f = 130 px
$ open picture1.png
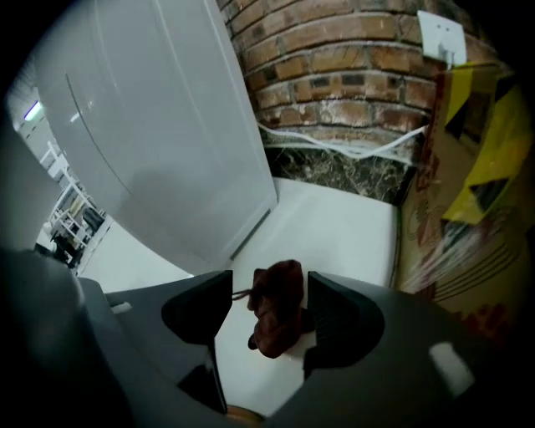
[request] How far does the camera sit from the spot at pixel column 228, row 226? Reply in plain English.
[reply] Close to 24.4 centimeters.
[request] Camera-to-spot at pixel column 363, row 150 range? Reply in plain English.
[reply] Approximately 23.5 centimeters.
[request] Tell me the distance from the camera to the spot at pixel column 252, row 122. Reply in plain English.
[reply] About 21.1 centimeters from the camera.
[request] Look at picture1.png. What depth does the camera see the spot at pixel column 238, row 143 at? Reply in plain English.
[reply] Somewhere near 20.6 centimeters.
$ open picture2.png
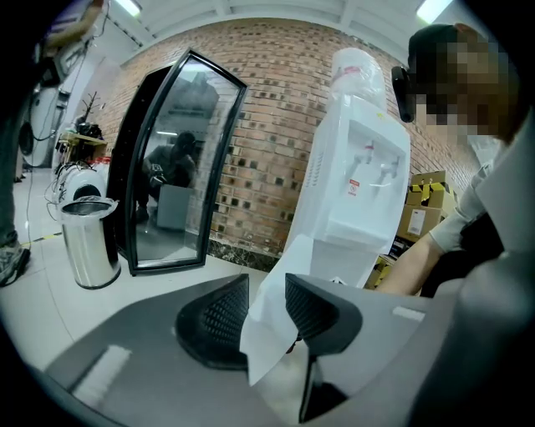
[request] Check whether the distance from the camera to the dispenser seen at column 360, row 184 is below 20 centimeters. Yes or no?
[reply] no
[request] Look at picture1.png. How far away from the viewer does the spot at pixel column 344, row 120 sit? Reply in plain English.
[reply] About 22.3 centimeters.
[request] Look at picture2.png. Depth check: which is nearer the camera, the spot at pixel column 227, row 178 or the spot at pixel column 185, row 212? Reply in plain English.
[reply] The spot at pixel column 185, row 212, by the look of it.
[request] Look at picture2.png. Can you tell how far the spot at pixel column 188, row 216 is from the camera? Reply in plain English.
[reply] It's roughly 56.2 centimeters from the lens.
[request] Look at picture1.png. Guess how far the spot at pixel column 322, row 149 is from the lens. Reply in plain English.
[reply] About 29.3 centimeters from the camera.
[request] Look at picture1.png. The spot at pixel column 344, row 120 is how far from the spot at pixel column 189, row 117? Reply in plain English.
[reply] About 30.3 centimeters, straight-line.
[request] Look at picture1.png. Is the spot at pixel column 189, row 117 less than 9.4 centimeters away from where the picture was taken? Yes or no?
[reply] no
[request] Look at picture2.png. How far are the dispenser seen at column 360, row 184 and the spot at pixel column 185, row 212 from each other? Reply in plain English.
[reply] Around 70.4 centimeters.
